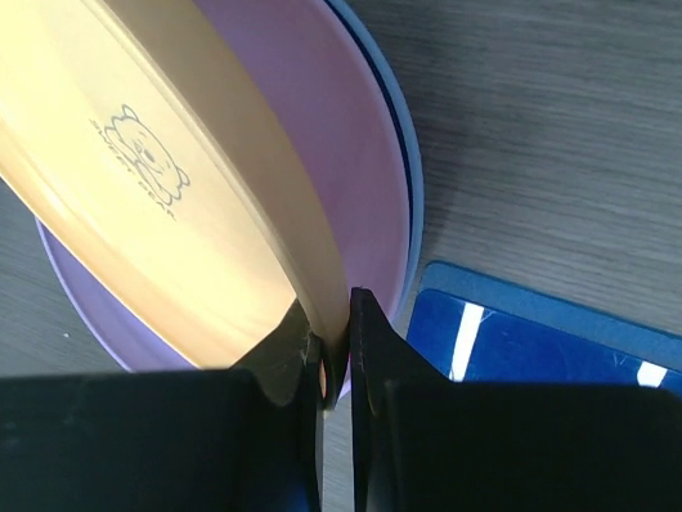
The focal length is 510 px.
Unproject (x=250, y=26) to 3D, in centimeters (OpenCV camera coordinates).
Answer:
(-2.6, -6.6, 14.2)

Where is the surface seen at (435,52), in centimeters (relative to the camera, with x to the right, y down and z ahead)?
(3.6, -7.9, 19.0)

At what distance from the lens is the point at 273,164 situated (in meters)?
0.091

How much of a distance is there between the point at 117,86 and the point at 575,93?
0.151m

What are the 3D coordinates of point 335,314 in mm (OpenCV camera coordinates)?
(-1, 13, 110)

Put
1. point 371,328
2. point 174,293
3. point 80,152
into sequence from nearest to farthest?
1. point 371,328
2. point 80,152
3. point 174,293

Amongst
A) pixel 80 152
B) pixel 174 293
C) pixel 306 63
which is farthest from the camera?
pixel 174 293

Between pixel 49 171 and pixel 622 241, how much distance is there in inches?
8.85

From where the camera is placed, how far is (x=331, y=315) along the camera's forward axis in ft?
0.355

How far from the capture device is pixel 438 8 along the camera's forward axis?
185 mm

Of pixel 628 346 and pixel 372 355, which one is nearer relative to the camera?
pixel 372 355

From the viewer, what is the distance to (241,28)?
0.142m

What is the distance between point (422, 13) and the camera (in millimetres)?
187

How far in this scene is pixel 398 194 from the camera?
150 mm

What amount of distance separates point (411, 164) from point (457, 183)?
0.181ft

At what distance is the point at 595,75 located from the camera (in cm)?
17.2

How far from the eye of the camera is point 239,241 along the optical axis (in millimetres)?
158

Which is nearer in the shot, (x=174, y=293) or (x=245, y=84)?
(x=245, y=84)

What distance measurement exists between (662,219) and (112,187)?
0.201 meters

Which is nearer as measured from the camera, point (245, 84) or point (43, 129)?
point (245, 84)

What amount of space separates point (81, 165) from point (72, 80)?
46 mm

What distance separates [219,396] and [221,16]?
13.2cm

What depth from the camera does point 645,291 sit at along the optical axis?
18.8cm
